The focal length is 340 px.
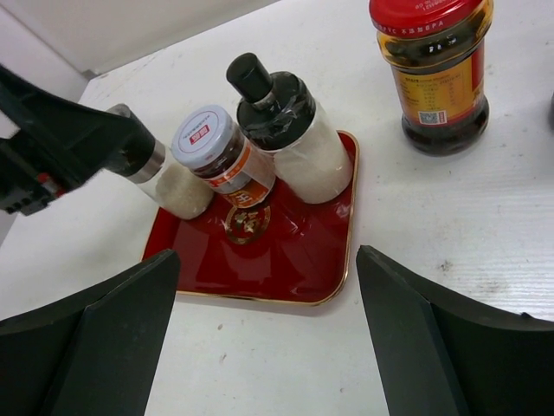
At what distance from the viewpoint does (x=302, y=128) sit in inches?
9.60

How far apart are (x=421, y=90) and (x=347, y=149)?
3.83 inches

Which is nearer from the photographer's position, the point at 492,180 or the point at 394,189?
the point at 492,180

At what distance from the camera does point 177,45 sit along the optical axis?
0.629 meters

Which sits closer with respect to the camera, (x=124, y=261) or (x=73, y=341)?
(x=73, y=341)

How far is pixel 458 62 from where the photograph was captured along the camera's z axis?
20.6 centimetres

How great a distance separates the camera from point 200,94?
512mm

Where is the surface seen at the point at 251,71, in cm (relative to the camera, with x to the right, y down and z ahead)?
(-1.7, -8.9, 21.7)

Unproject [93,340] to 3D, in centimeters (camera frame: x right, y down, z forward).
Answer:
(-4.5, 3.1, 8.1)

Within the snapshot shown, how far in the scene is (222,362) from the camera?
0.296m

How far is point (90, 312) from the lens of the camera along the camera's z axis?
0.081 meters

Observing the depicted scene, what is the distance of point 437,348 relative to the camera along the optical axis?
0.240 ft

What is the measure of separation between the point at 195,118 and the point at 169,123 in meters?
0.232

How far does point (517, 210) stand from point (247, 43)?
43.5 cm

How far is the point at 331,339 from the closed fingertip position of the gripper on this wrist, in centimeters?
14.6

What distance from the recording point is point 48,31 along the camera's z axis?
0.730 metres

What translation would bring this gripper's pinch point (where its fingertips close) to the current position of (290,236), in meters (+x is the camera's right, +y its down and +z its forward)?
(0.016, 0.004, 0.171)

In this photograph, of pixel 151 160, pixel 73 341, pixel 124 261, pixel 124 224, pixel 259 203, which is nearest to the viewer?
pixel 73 341

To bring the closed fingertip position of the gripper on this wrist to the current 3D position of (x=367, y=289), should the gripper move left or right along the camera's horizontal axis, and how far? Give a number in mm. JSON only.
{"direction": "right", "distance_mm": 39}

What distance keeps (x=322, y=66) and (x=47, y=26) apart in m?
0.663

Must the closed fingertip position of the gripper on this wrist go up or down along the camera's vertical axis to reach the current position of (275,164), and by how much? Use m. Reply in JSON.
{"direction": "up", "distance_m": 0.057}

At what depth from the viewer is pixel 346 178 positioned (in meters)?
0.305

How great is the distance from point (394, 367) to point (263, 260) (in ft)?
0.742

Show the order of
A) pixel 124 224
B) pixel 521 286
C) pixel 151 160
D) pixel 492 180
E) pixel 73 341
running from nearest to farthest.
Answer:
pixel 73 341 < pixel 521 286 < pixel 492 180 < pixel 151 160 < pixel 124 224

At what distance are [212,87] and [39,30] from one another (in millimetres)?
522

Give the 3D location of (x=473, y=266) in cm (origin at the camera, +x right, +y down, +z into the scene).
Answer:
(13.7, 3.9, 23.9)

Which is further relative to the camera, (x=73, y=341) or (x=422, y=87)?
(x=422, y=87)
